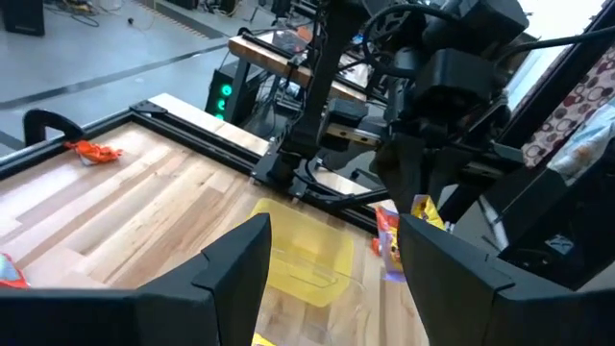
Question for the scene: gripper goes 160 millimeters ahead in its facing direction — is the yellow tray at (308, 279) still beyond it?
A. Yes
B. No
A
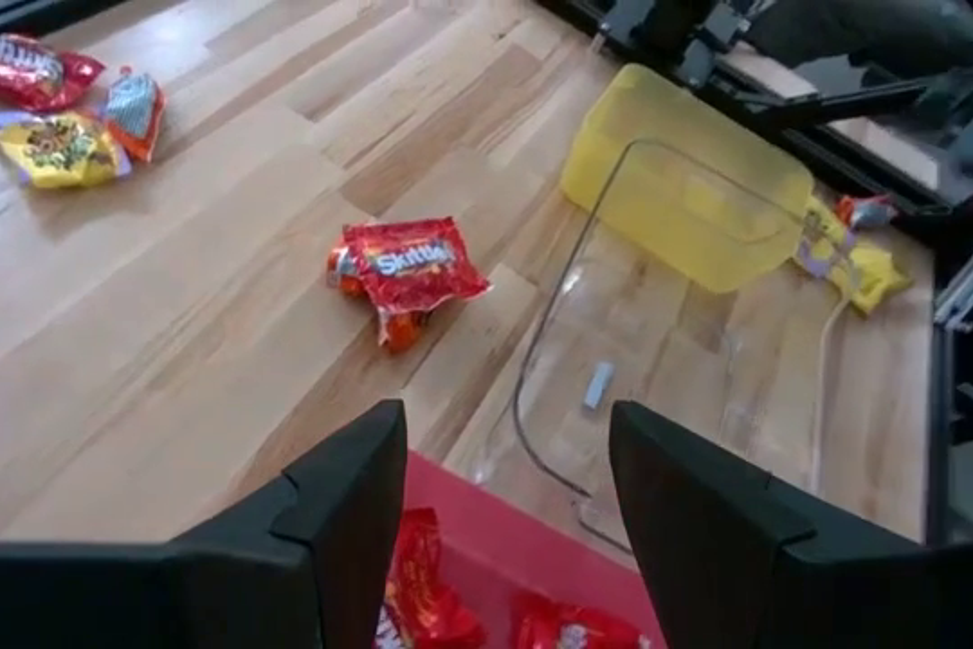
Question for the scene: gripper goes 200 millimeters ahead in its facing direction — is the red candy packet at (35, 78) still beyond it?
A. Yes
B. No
A
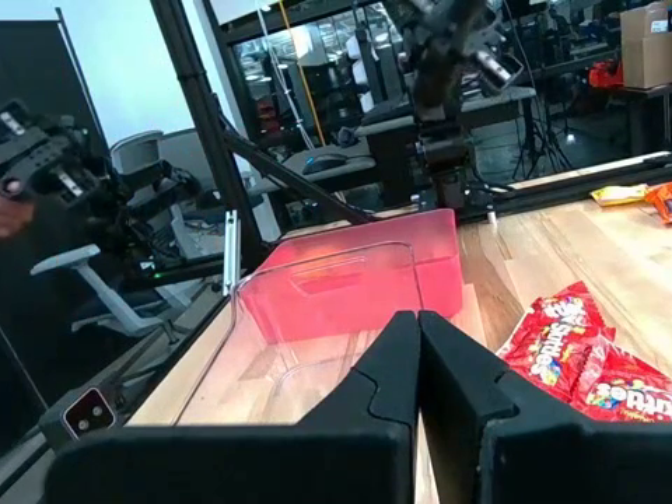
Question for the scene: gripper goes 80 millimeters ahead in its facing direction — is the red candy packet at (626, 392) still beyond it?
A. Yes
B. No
A
